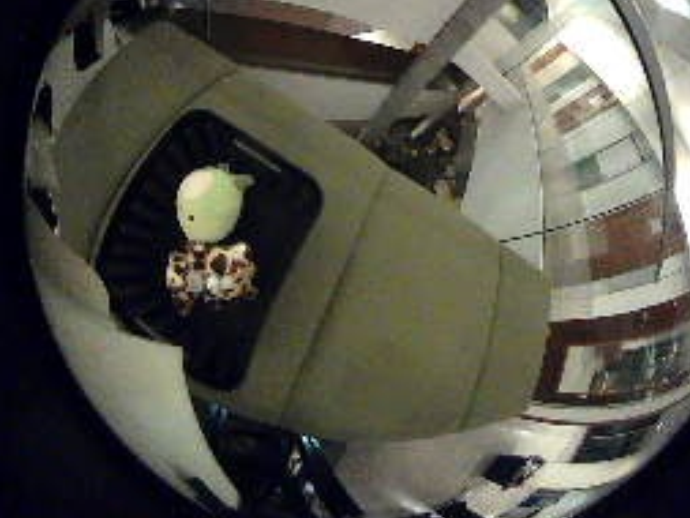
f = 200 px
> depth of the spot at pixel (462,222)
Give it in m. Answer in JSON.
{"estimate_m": 0.61}
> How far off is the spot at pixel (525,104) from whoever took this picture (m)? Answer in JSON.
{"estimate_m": 2.36}
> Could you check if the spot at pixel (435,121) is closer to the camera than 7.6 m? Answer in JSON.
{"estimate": true}
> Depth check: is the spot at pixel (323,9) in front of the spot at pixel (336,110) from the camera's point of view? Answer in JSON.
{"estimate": true}
